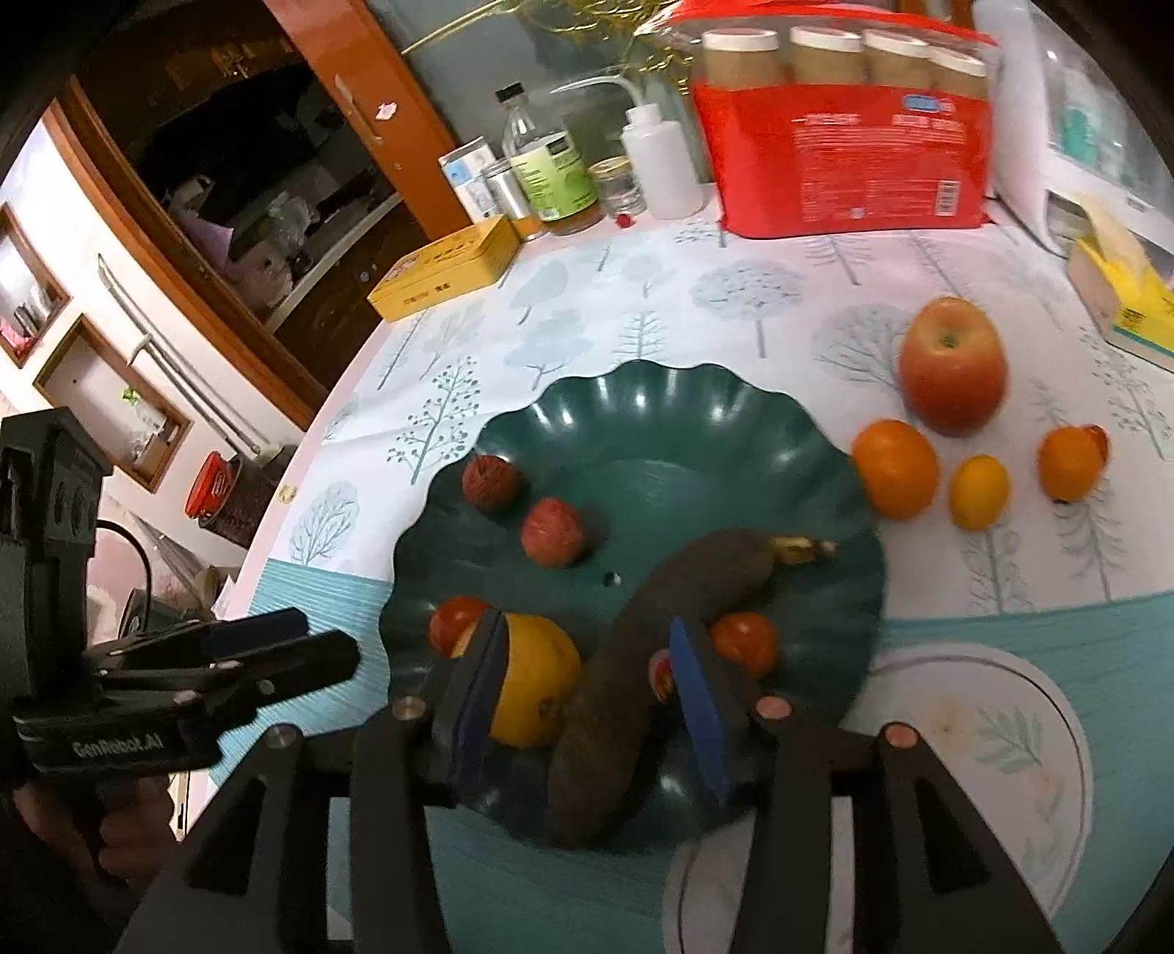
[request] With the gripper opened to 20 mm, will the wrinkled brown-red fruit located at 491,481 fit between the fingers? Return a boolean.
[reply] False
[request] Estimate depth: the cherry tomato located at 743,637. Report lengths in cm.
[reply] 15.1 cm.
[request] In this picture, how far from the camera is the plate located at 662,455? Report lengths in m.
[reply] 0.234 m.
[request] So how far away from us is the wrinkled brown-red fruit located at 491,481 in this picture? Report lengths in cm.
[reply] 23.7 cm.
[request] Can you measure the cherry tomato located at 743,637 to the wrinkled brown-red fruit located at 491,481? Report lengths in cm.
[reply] 15.1 cm.
